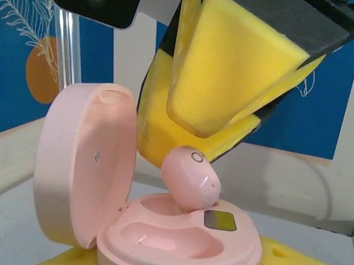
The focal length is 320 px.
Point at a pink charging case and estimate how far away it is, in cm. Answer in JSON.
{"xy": [177, 258], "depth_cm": 6.3}
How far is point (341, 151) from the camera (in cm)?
65.1
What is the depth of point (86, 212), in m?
0.07
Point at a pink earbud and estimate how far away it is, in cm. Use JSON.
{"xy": [192, 179], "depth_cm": 8.9}
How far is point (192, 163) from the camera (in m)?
0.09
